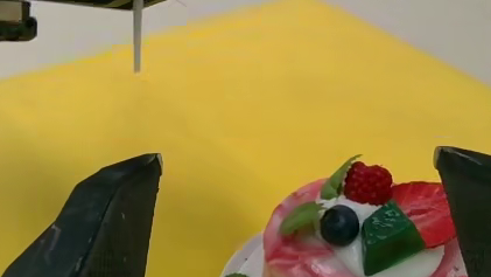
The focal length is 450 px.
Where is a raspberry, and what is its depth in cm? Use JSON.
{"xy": [369, 184], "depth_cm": 17.3}
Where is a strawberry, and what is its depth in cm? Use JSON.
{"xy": [422, 201], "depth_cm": 16.7}
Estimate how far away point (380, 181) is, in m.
0.17
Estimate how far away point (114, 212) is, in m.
0.07
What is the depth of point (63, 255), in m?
0.06
